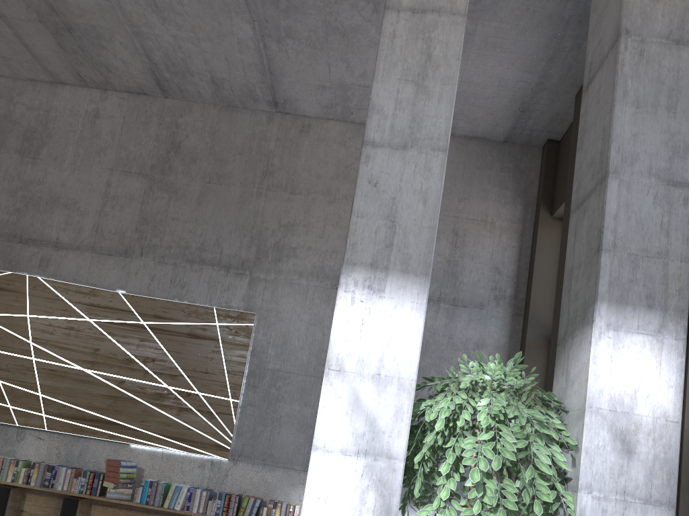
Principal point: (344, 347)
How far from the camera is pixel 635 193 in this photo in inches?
107

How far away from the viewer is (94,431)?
593cm

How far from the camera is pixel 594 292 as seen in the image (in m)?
2.66

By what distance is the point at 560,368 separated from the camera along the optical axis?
9.76 feet

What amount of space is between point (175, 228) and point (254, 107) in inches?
63.4

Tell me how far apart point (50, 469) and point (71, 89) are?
421cm

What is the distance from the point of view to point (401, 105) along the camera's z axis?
281cm

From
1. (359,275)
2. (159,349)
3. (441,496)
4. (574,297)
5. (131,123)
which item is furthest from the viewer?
(131,123)

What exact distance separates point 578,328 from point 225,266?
426 centimetres

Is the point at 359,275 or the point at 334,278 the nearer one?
the point at 359,275

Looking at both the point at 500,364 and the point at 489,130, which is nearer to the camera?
the point at 500,364

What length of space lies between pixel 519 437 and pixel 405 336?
65 cm

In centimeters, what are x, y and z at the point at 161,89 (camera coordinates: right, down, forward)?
(-199, -282, 644)

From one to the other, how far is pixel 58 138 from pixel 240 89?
215 centimetres

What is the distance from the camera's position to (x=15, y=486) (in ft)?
19.0

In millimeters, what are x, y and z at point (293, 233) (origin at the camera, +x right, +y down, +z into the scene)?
(-542, -1211, 6300)

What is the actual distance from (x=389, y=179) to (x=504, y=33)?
116 inches

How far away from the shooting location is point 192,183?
6.42m

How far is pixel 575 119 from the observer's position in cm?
533

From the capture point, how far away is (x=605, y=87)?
2.94 metres

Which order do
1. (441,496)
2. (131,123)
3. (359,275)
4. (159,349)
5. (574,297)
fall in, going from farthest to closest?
(131,123) → (159,349) → (574,297) → (359,275) → (441,496)

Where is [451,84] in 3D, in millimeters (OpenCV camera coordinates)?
(514, -1255, 2824)

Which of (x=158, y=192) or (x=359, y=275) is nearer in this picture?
(x=359, y=275)
